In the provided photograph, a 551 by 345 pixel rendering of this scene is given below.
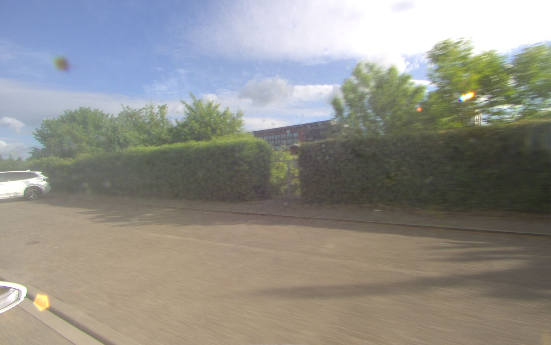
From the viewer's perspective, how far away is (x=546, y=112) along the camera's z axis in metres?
6.66

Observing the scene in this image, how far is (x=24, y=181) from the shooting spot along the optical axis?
626 inches

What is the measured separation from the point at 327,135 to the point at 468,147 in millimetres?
4728

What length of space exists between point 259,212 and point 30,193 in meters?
15.4

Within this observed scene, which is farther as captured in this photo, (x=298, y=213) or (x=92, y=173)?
(x=92, y=173)

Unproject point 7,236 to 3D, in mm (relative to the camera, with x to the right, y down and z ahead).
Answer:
(-6930, 1455, 7277)

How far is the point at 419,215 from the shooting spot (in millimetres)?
7370

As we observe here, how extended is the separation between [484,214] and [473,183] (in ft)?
2.64

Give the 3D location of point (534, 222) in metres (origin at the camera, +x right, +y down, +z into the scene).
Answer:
(5.52, 0.91, 6.02)

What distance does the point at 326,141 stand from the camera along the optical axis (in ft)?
29.9

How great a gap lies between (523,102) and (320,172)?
5.65m

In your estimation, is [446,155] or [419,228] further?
[446,155]

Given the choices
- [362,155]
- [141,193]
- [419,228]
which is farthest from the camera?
[141,193]

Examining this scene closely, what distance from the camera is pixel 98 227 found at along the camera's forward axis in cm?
798

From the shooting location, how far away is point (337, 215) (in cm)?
764

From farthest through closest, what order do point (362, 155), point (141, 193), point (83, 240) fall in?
point (141, 193) → point (362, 155) → point (83, 240)

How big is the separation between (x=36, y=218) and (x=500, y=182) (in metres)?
14.3

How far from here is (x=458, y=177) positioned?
23.2 feet

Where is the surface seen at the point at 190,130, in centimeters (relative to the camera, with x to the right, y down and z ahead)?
(-510, -270, 1696)

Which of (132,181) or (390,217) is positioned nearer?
(390,217)

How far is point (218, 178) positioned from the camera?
1093cm

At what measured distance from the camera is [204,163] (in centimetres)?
1144

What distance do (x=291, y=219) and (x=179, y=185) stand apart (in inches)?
262
